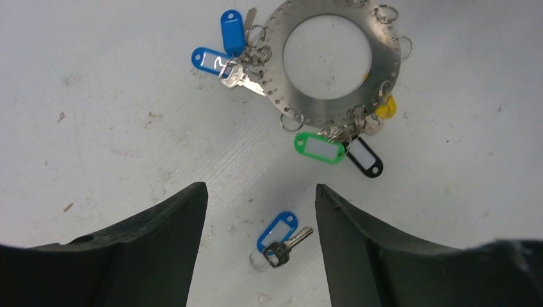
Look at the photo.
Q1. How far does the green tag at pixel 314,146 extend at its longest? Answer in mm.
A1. 50

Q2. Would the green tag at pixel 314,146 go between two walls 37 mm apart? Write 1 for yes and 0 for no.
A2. 1

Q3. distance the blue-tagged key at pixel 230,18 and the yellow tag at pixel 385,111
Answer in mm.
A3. 178

